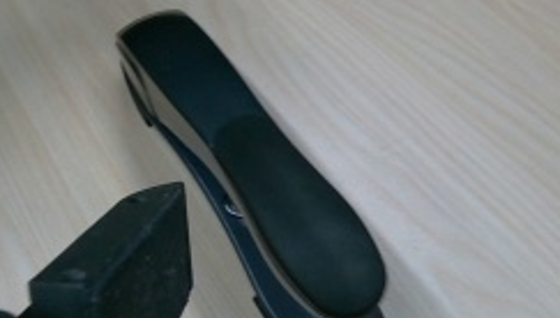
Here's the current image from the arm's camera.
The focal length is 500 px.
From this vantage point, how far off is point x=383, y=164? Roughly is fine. 29 cm.
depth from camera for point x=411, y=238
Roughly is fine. 27 cm.
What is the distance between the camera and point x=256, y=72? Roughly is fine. 34 cm.
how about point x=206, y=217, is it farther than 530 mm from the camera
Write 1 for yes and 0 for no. 0
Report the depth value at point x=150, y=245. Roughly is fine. 8 cm.
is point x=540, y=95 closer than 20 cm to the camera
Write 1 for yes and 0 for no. 0
